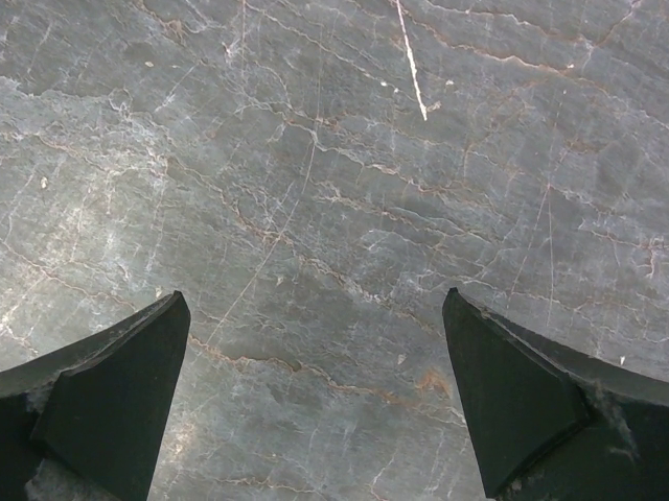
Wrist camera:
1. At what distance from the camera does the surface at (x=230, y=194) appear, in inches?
8.6 in
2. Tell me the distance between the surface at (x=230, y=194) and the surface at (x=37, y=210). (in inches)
3.5 in
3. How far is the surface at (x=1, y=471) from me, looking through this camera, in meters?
0.062 m
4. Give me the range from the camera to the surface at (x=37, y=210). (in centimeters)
20.4 cm
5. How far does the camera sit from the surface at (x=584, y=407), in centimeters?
7.1 cm
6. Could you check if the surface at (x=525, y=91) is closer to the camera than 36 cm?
yep
